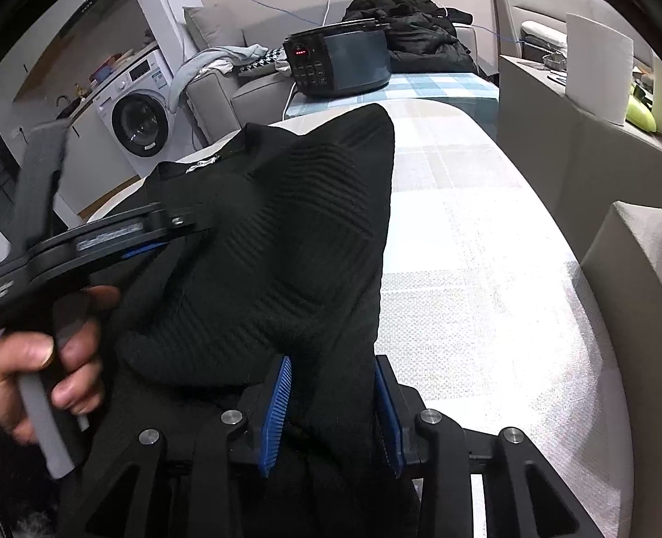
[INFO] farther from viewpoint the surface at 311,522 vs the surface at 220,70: surface at 220,70
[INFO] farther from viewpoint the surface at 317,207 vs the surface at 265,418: surface at 317,207
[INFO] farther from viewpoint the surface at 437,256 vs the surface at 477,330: surface at 437,256
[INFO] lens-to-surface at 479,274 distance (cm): 14.2
